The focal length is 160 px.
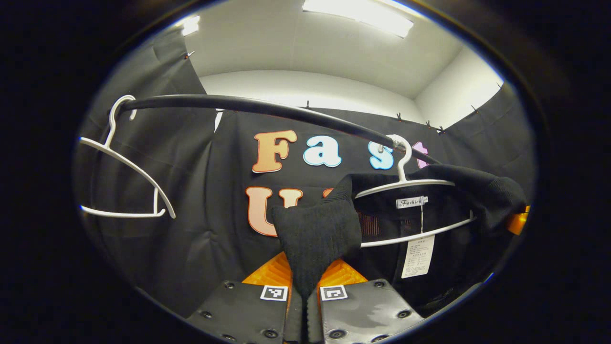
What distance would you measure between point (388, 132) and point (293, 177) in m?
0.84

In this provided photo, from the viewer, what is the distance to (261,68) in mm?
1607

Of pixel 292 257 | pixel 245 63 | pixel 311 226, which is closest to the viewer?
pixel 292 257

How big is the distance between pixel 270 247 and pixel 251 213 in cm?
24.6

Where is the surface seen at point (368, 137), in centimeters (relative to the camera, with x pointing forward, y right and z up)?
(20.0, 9.0, 5.8)

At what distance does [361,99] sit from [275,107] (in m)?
1.97

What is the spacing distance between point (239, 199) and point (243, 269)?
1.718ft

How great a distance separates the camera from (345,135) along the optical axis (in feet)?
3.15

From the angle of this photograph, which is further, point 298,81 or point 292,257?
point 298,81

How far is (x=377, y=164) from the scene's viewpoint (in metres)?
0.85

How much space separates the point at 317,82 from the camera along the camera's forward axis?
1.64 meters

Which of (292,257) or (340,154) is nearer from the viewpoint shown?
(292,257)

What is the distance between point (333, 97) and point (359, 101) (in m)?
0.34

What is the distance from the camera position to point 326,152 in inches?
35.35

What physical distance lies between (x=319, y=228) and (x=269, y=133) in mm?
962

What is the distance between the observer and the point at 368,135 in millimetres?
198

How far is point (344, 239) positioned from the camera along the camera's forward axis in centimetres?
11.8

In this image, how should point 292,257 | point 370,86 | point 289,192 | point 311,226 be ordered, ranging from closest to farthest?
point 292,257 → point 311,226 → point 289,192 → point 370,86

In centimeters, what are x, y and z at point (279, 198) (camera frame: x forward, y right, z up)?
(79.7, -13.6, -14.9)

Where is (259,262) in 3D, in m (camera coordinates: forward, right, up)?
(0.720, -0.265, -0.589)

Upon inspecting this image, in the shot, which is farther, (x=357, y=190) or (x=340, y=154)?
(x=340, y=154)

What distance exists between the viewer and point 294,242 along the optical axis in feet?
0.36

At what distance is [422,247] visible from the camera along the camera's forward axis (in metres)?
0.15
